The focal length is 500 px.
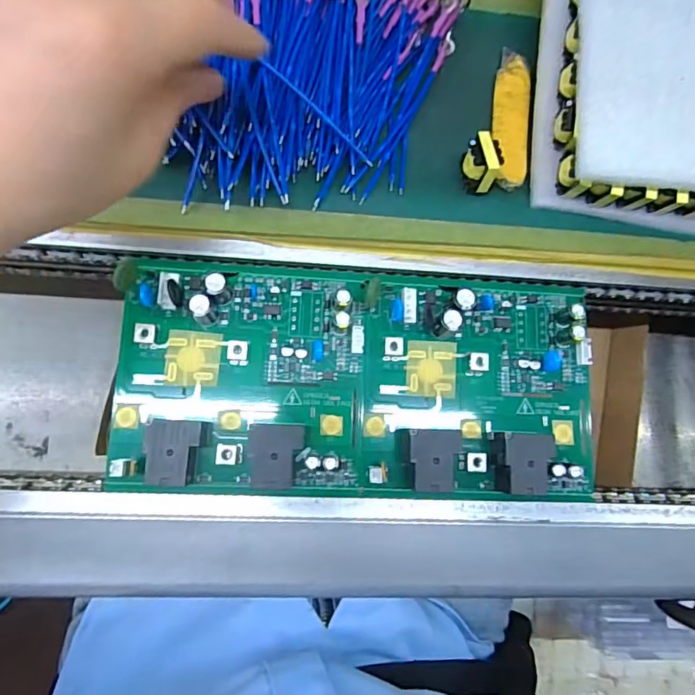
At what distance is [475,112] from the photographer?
1.001ft

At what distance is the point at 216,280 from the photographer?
0.835ft

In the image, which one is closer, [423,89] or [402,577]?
[402,577]

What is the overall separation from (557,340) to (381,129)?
159mm

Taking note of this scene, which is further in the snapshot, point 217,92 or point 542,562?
point 542,562

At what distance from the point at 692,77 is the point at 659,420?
25.8 centimetres

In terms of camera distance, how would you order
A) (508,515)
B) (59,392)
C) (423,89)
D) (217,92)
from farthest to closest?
(59,392) > (423,89) > (508,515) > (217,92)

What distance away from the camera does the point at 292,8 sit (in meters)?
0.271

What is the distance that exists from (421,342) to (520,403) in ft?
0.215

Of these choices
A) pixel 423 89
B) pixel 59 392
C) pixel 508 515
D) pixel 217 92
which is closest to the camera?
pixel 217 92

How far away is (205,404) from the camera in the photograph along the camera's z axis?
0.866 feet

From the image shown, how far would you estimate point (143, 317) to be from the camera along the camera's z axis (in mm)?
268

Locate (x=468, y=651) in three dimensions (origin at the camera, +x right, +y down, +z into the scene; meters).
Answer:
(0.090, 0.226, 0.373)

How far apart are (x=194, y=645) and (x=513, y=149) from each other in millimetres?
371

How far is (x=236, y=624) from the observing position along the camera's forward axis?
1.046 feet

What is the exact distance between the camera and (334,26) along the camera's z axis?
277 mm

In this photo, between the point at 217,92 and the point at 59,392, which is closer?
the point at 217,92

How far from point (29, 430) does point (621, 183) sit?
0.403 metres

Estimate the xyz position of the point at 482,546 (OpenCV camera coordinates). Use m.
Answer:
(0.069, 0.102, 0.256)

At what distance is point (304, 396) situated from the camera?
0.272 meters

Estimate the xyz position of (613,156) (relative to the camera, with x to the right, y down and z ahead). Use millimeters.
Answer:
(135, -97, 255)

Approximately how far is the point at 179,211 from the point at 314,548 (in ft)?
0.614

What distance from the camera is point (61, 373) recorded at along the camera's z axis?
0.359 meters
